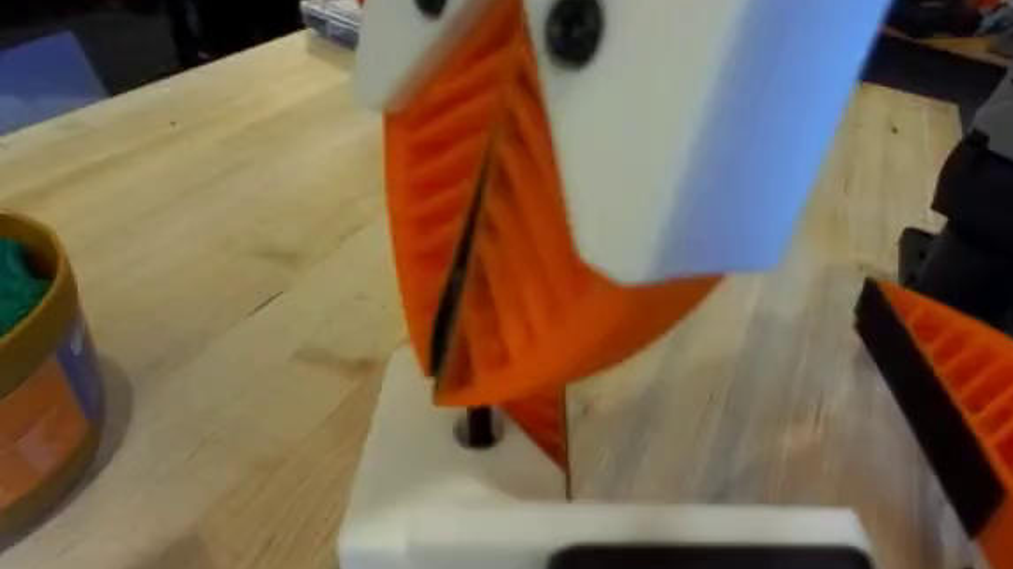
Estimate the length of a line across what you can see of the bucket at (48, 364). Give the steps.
Actual size ≈ 12.2 cm
Edges: (51, 232), (51, 511)
Size in the image = 511 − 232 = 279 px
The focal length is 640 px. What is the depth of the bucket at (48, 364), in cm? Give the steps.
Distance from the camera = focal length × actual size ÷ size in the image = 640 × 12.2 ÷ 279 = 28.0 cm
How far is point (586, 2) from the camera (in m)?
0.095
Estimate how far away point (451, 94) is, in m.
0.139
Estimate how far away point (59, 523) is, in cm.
28.2
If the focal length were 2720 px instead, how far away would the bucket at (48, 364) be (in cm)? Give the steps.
Distance from the camera = focal length × actual size ÷ size in the image = 2720 × 12.2 ÷ 279 = 118.9 cm
